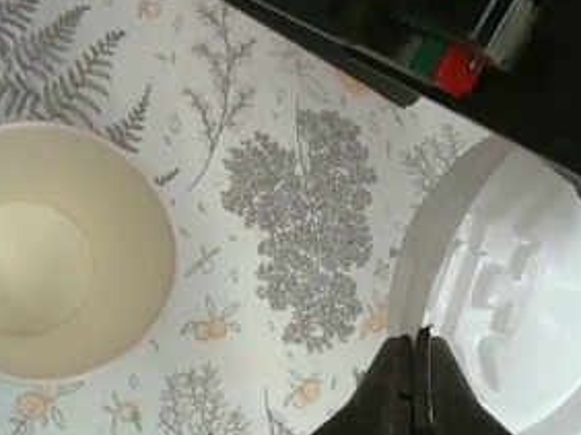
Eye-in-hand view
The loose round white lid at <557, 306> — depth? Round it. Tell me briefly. About 0.16 m from the camera.
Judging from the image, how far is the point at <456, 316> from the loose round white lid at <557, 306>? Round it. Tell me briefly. The distance is about 0.03 m.
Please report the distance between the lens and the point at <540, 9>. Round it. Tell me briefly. It's 0.10 m away.
